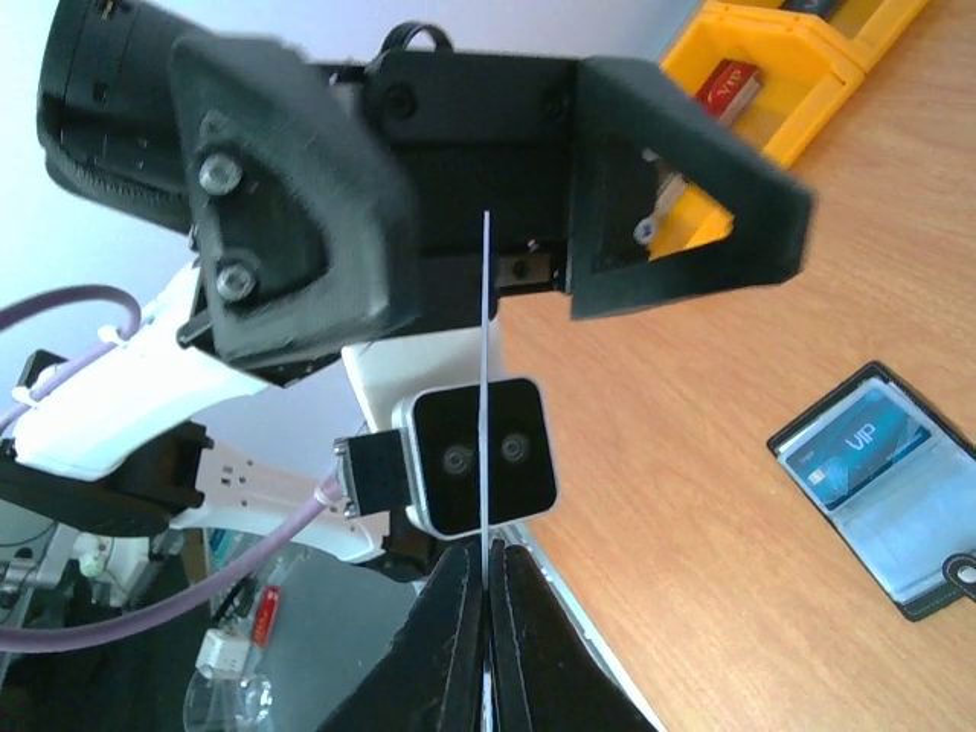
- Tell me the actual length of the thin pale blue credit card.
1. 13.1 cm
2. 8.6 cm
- 2. 8.6 cm
